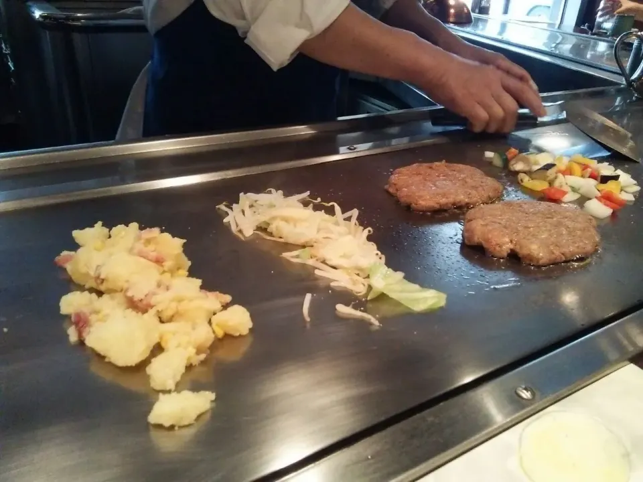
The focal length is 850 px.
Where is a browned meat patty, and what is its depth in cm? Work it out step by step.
Position in the image: (532, 231)
Edges: (464, 225), (599, 237)
Size in the image = sqrt((599 - 464)^2 + (237 - 225)^2) = 136 px
Physical size: about 12.5 cm
Distance = focal length * physical size / size in the image = 850 * 12.5 / 136 = 78.1 cm
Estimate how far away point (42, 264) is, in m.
0.702
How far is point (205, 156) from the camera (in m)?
0.882
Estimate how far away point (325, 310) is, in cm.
68.2
